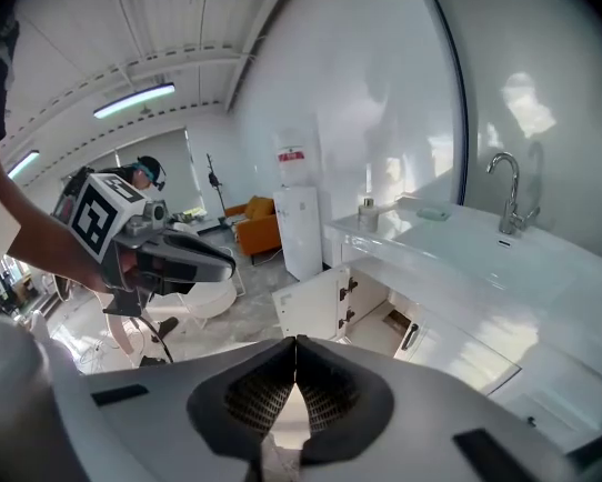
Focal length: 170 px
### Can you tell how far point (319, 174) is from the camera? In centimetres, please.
Around 134.8 centimetres

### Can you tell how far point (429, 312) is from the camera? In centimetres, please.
Around 33.4 centimetres

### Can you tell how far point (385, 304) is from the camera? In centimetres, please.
Around 91.5 centimetres

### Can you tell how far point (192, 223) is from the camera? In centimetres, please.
Around 368.7 centimetres

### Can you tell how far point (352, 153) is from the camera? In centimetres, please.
Around 98.1 centimetres

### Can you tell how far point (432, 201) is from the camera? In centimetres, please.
Around 63.9 centimetres

